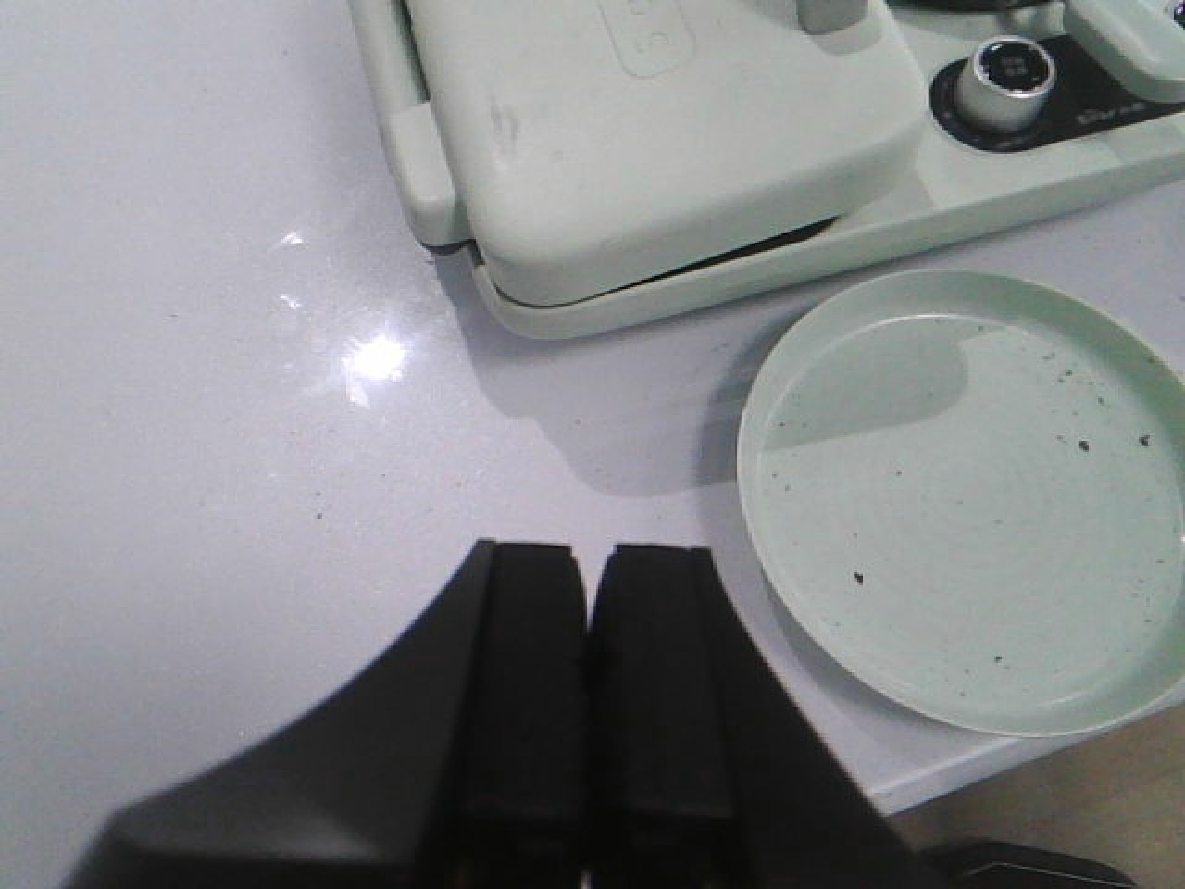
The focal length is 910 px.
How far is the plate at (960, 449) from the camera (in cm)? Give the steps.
True size ≈ 18.1 cm
Edge pixels: (961, 273), (961, 725)
Size in pixels = 725 - 273 = 452 px
Depth = focal length * true size / size in pixels = 910 * 18.1 / 452 = 36.4 cm
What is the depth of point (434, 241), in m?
0.34
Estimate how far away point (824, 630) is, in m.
0.34
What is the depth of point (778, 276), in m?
0.36
